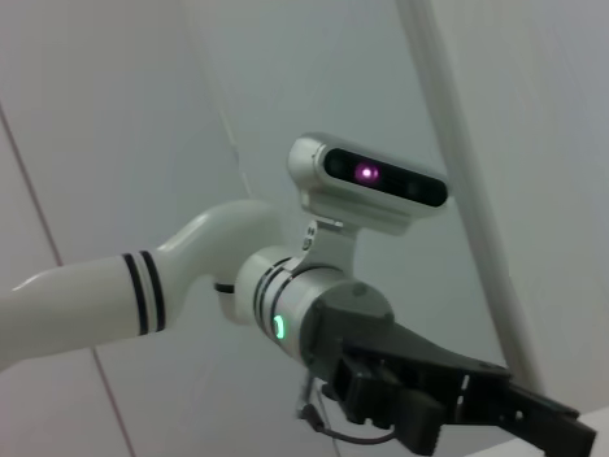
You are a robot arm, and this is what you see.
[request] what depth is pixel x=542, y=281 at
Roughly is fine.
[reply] Pixel x=542, y=281 sits about 49 inches away.
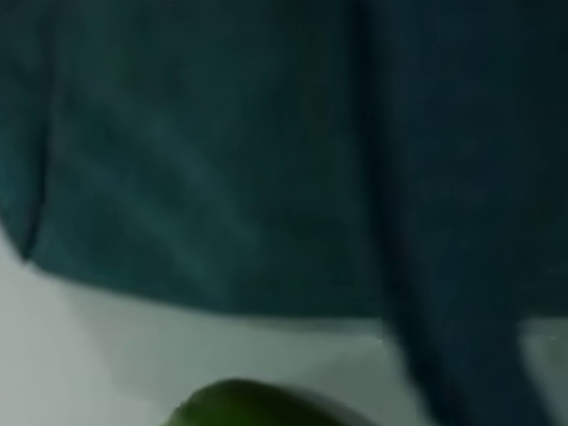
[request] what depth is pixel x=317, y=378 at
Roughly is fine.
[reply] Pixel x=317, y=378 sits about 11 inches away.
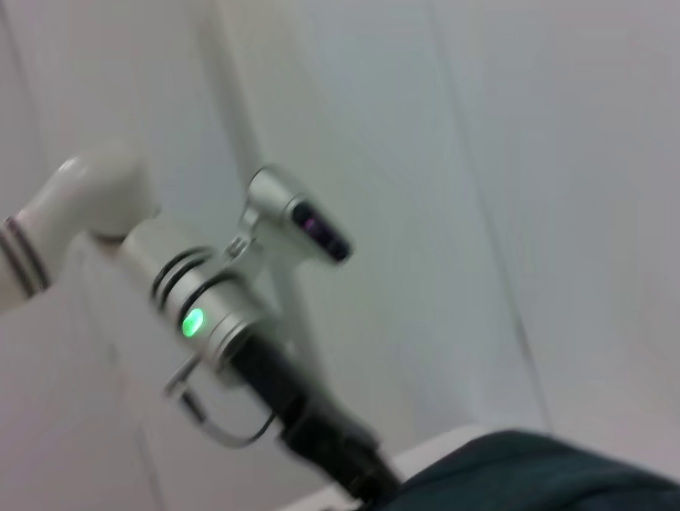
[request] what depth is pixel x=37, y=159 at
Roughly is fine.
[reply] Pixel x=37, y=159 sits about 52 inches away.
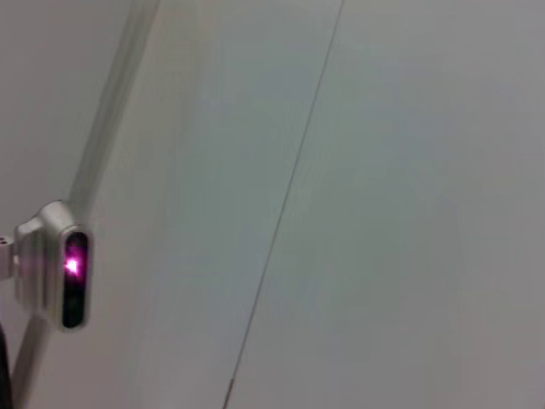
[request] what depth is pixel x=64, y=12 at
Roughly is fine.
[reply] Pixel x=64, y=12 sits about 46 inches away.
